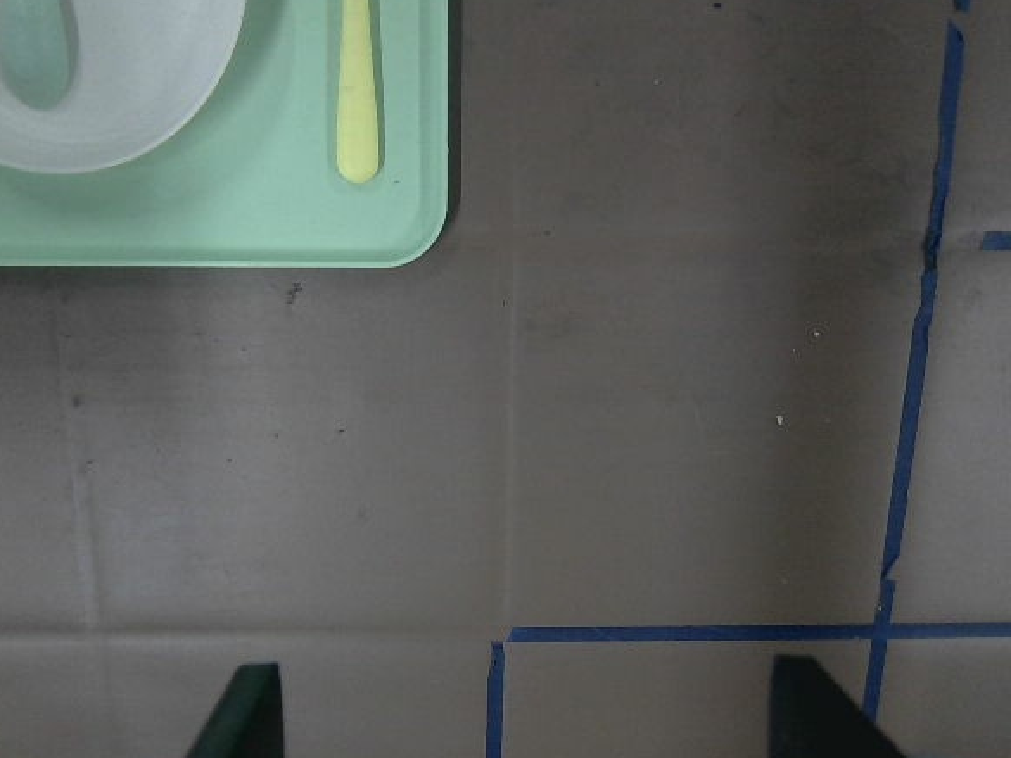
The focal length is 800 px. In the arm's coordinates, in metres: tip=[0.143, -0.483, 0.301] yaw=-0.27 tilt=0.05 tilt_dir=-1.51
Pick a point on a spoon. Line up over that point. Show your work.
Spoon: pixel (30, 14)
Where the gripper would land: (475, 412)
Offset right in the image ≈ -0.219 m
Offset up in the image ≈ 0.212 m
Image right, in the arm's axes = (cos(yaw), sin(yaw)) = (cos(-0.27), sin(-0.27)) = (0.964, -0.267)
Image up, in the arm's axes = (-sin(yaw), cos(yaw)) = (0.267, 0.964)
Move = offset right × image right + offset up × image up = -0.219 × (0.964, -0.267) + 0.212 × (0.267, 0.964) = (-0.155, 0.263) m
Goal = tip + move = (0.143, -0.483) + (-0.155, 0.263) = (-0.012, -0.220) m
Length of the move = √((-0.155)² + 0.263²) = 0.305 m
Lined up before the move (within 0.02 m)? 0.305 ≥ 0.02, so no
